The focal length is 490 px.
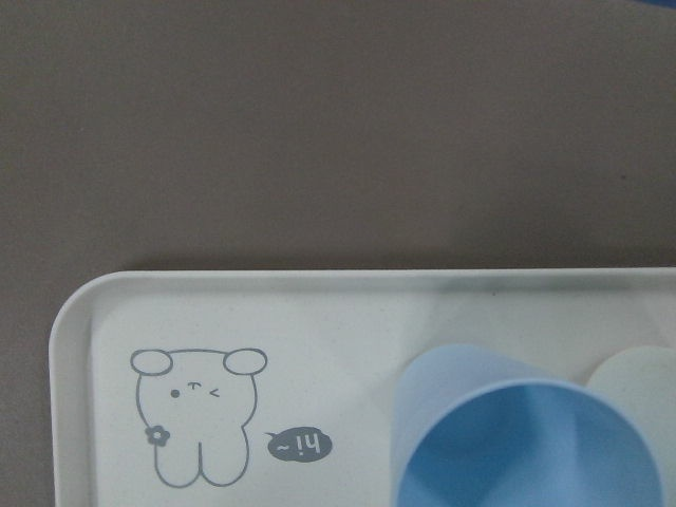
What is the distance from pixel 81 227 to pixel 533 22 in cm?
21.7

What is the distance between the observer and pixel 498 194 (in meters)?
0.217

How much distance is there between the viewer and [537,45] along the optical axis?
0.702ft

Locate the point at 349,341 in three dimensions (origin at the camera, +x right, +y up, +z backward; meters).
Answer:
(0.005, -0.038, -0.217)

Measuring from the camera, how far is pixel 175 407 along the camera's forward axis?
8.57 inches

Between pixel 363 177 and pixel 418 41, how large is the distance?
6.3 centimetres

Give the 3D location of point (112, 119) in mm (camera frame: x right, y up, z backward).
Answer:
(-98, 59, -213)

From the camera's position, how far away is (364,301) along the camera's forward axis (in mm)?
216

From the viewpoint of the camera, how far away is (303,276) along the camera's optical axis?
8.45 inches

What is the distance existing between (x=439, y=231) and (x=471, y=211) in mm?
17

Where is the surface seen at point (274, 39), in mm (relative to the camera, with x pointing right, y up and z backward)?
(-28, 94, -212)

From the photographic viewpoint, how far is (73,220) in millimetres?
215

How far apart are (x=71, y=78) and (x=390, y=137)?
0.461 ft

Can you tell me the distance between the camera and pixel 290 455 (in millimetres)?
219

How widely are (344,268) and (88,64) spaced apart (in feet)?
0.466

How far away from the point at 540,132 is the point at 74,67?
0.205 m

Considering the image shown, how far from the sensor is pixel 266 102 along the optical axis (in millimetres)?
213

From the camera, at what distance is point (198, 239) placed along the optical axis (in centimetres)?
21.7
